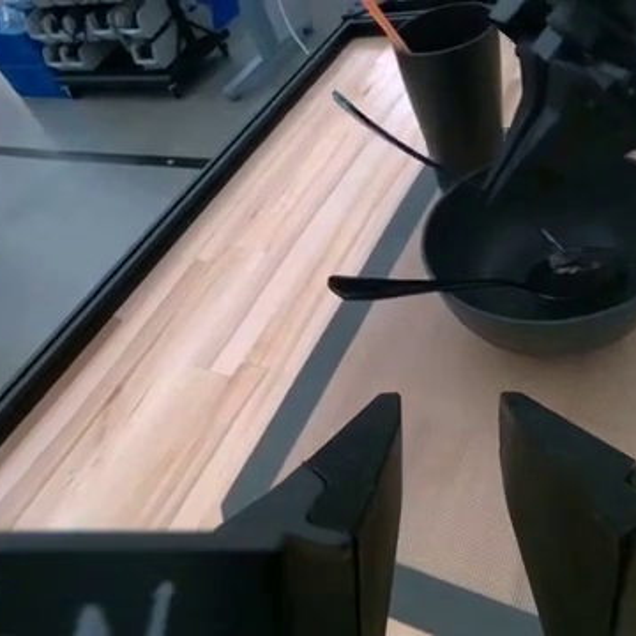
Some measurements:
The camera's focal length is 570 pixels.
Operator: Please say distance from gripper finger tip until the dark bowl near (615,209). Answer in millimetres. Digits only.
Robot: 304
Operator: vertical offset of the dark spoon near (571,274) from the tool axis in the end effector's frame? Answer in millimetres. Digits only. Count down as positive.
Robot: 37
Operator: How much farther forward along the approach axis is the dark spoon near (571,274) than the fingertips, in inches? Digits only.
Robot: 9.7
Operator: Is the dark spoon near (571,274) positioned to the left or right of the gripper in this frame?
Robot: right
